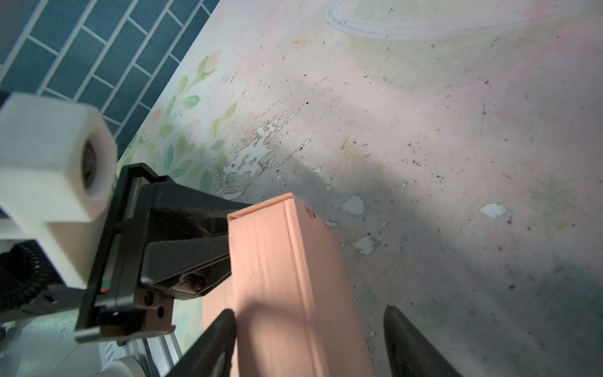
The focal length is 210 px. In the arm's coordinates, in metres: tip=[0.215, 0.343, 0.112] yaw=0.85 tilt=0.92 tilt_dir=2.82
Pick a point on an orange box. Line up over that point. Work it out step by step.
Orange box: at (296, 310)
Going straight down, the gripper lands at: (304, 319)
Offset right in the image ≈ -0.001 m
Offset up in the image ≈ 0.003 m
Image right, in the arm's axes = (cos(yaw), sin(yaw)) = (cos(0.85), sin(0.85)) = (0.660, 0.751)
Image up, in the arm's axes = (-sin(yaw), cos(yaw)) = (-0.751, 0.660)
Move = offset right × image right + offset up × image up = -0.001 × (0.660, 0.751) + 0.003 × (-0.751, 0.660) = (-0.003, 0.001) m
Goal = tip + move = (0.215, 0.343) + (-0.003, 0.001) = (0.212, 0.344) m
Distance to move = √((-0.003)² + 0.001²) = 0.003 m
Lined up to begin with (within 0.02 m)? 0.003 < 0.02, so yes
